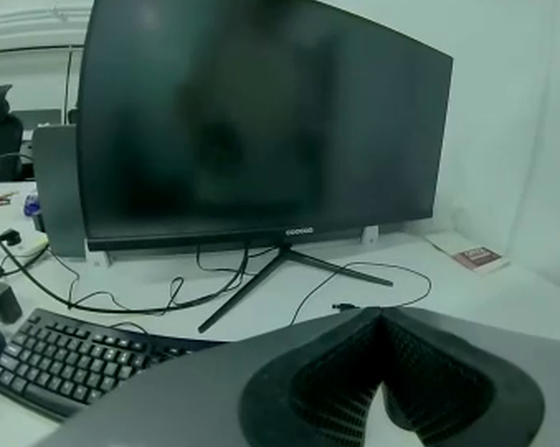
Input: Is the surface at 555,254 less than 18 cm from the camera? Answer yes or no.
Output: No
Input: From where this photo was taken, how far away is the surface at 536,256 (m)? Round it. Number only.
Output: 0.39
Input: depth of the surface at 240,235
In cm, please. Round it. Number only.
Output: 38
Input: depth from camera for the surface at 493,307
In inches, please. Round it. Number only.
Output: 13
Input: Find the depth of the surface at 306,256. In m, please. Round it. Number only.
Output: 0.49
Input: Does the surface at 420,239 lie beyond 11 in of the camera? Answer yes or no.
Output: Yes
